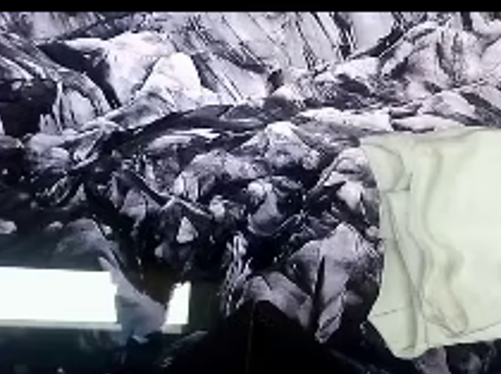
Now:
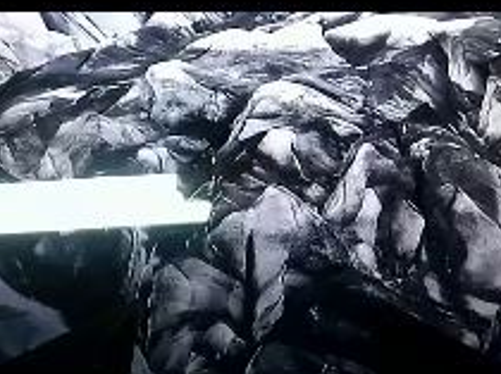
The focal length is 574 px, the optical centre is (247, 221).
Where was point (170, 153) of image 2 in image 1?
[273, 188]
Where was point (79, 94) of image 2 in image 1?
[214, 135]
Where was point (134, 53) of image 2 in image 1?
[260, 112]
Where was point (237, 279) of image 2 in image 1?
[308, 294]
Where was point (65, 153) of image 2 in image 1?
[195, 177]
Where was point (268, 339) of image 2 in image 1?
[326, 346]
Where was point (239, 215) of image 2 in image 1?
[317, 243]
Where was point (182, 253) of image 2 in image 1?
[270, 268]
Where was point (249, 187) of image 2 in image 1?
[326, 222]
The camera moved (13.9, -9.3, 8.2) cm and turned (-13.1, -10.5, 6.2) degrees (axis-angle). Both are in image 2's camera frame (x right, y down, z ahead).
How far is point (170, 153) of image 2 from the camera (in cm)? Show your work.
Match in image 1: (273, 188)
Lens distortion: small
Corrected for the turn = (273, 188) rotated by (13.1, 10.5, -6.2) degrees = (373, 41)
Parallax in x = 373 - 170 = 203 px
Pixels from centre = 373 - 247 = 126 px
Depth = (focal length * move right - pixels from centre * move ahead) / parallax = (574 * 13.9 - 126 * 8.2) / 203 = (7978.6 - 1033.2) / 203 = 6945.4 / 203 = 34.2 cm
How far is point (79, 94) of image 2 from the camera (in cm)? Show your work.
Match in image 1: (214, 135)
Lens distortion: small
Corrected for the turn = (214, 135) rotated by (13.1, 10.5, -6.2) degrees = (304, -9)
Parallax in x = 304 - 79 = 225 px
Pixels from centre = 304 - 247 = 57 px
Depth = (focal length * move right - pixels from centre * move ahead) / parallax = (574 * 13.9 - 57 * 8.2) / 225 = (7978.6 - 467.4) / 225 = 7511.2 / 225 = 33.4 cm
